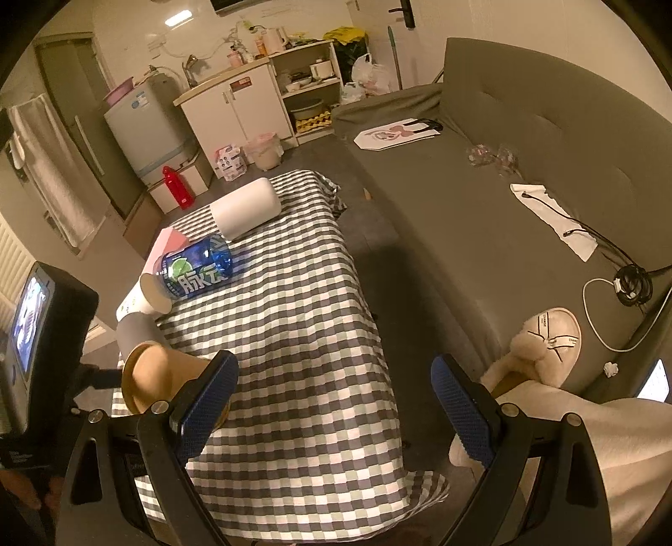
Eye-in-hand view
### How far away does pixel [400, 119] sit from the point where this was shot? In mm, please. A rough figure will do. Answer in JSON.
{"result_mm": 998}

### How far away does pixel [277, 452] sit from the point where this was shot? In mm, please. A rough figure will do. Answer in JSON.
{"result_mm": 195}

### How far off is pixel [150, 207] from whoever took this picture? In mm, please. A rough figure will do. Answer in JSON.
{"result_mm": 1636}

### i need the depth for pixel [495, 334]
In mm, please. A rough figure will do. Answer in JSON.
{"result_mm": 417}

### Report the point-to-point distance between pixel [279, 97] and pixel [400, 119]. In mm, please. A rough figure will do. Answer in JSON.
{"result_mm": 1077}

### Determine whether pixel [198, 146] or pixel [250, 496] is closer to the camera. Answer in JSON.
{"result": "pixel [250, 496]"}

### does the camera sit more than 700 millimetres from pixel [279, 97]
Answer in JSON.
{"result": true}

